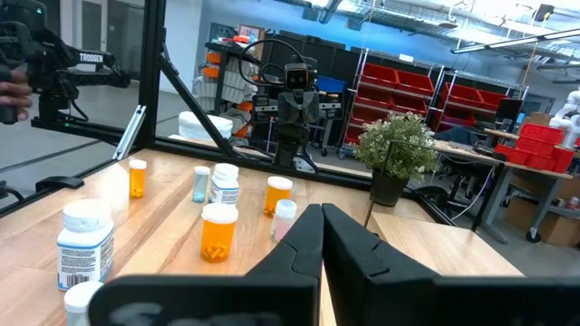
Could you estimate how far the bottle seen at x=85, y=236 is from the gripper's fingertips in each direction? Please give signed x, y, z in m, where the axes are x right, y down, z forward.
(-0.210, 0.052, 0.171)
